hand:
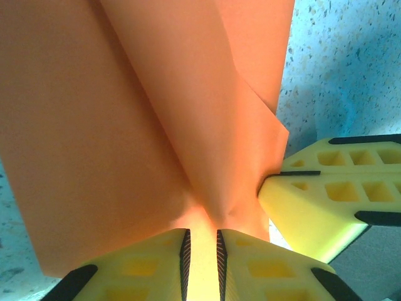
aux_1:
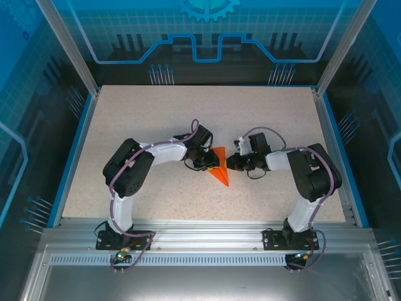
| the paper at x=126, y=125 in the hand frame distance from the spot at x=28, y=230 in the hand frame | 0.040 metres |
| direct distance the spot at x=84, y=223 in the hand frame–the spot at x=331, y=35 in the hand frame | 0.129 metres |
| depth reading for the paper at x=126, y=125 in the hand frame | 0.074 metres |
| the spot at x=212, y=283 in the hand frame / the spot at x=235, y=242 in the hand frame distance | 0.067 metres |
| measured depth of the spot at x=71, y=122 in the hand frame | 0.065 metres |
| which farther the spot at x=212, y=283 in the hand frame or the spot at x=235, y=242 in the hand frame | The spot at x=212, y=283 in the hand frame |
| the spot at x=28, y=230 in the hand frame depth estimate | 0.069 metres |
